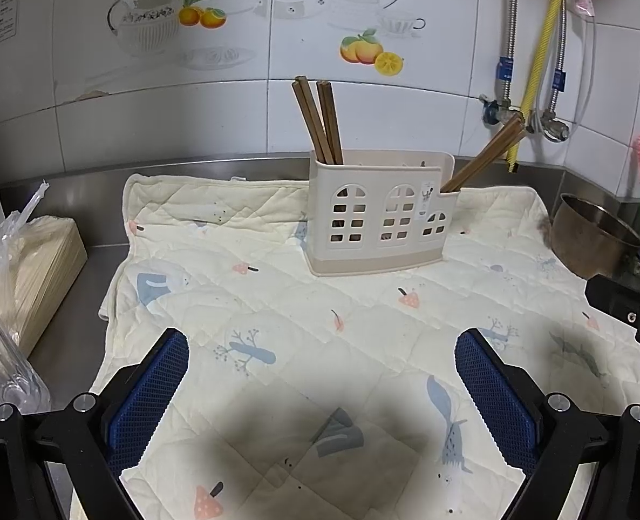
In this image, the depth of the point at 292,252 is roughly 44.9 centimeters.
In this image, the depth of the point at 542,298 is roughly 38.6 centimeters.
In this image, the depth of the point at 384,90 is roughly 44.7 centimeters.
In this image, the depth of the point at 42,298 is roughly 28.5 centimeters.
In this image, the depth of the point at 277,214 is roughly 46.5 centimeters.
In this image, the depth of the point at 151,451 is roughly 20.4 centimeters.
